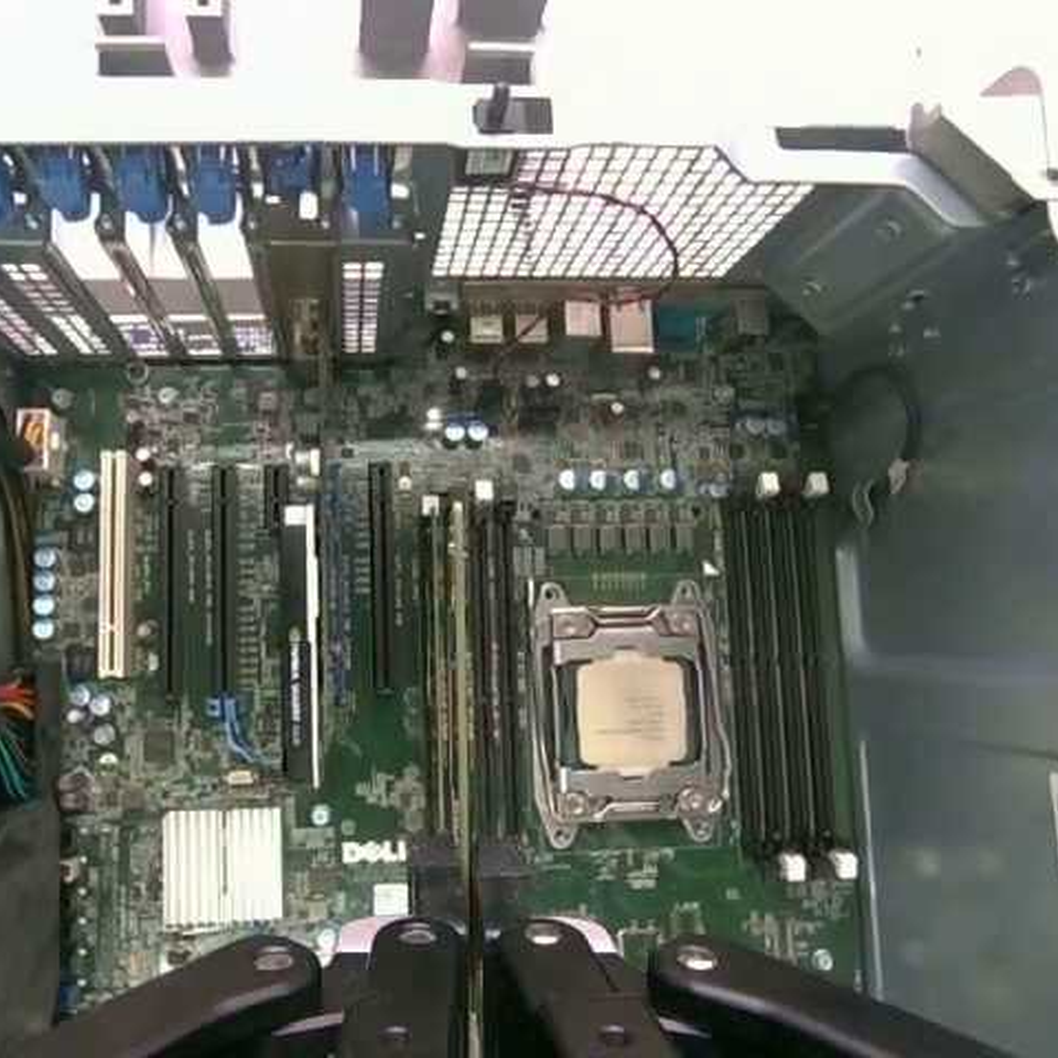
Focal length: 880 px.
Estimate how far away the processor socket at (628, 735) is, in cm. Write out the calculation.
Physical size ≈ 8.3 cm
Edges: (623, 608), (633, 821)
Size in the image = √((633 - 623)² + (821 - 608)²) = 213 px
Depth = focal length · physical size / size in the image = 880 · 8.3 / 213 = 34.3 cm
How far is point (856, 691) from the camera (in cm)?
34.8
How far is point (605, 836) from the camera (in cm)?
34.1
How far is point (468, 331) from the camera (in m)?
0.35
